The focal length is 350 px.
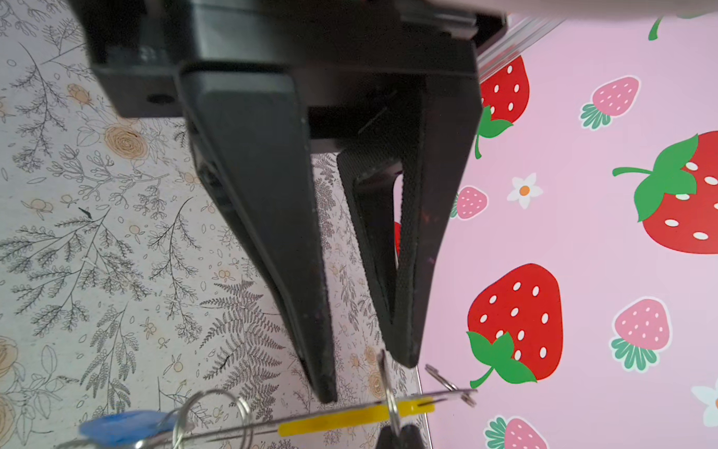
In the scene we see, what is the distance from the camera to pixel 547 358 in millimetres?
514

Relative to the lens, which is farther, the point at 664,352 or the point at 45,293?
the point at 664,352

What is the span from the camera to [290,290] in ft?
0.293

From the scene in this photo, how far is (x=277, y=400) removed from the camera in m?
0.407

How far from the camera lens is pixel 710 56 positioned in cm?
48.3

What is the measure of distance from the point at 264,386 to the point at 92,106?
333 mm

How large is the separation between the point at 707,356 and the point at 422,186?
0.543 m

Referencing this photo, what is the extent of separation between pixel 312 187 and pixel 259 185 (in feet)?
0.038

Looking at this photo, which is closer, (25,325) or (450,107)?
(450,107)

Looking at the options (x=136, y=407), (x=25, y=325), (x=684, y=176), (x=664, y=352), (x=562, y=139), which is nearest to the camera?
(x=25, y=325)

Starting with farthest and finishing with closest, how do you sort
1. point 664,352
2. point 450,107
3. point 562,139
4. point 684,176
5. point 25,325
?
point 562,139 → point 684,176 → point 664,352 → point 25,325 → point 450,107

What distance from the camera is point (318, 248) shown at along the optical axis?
0.089 m

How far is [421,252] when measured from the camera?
0.103 metres

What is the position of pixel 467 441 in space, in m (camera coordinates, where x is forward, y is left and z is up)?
(0.555, -0.186, -0.345)

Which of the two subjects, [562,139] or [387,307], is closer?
[387,307]

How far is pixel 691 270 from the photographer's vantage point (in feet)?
1.395

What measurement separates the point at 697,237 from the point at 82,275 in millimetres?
714

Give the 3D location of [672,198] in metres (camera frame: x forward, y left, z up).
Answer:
(0.464, -0.460, 0.035)

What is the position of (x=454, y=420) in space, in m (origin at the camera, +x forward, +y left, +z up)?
(0.581, -0.169, -0.324)

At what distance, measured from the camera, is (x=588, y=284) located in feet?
1.662

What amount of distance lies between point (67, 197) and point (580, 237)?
65.1 cm

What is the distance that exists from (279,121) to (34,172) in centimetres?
37.2

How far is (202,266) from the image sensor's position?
0.417 metres
